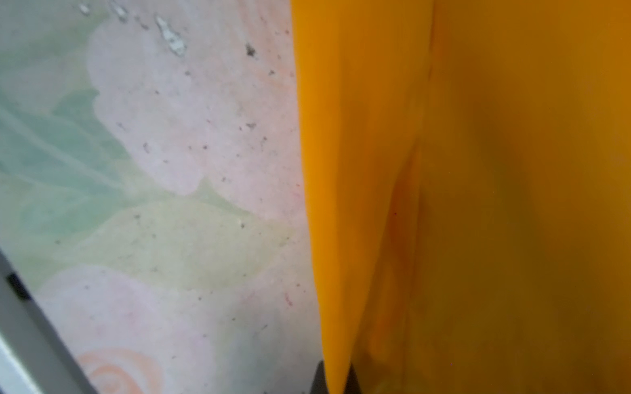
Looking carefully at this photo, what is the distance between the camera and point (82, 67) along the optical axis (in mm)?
85

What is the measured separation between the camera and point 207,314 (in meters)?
0.092

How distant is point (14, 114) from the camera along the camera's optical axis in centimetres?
8.4

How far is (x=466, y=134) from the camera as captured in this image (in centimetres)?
9.4

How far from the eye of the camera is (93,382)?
0.090 metres

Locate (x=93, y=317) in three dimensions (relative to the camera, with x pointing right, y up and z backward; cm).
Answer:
(-7.1, -3.6, -8.9)

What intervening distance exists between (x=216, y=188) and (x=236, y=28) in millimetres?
46

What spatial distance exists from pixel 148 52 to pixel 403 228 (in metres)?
0.095

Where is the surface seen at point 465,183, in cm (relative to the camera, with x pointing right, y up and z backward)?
(5.4, 0.4, -9.5)

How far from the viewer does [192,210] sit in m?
0.090

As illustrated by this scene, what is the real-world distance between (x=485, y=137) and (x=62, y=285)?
146mm

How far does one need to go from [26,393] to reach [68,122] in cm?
8.1

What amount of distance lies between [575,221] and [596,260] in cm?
1.9

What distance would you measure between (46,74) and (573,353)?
0.205 metres

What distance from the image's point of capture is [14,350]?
3.46 inches

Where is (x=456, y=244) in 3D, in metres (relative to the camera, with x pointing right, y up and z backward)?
(0.052, -0.017, -0.096)

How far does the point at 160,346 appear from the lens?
0.091 m

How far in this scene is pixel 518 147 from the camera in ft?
0.314
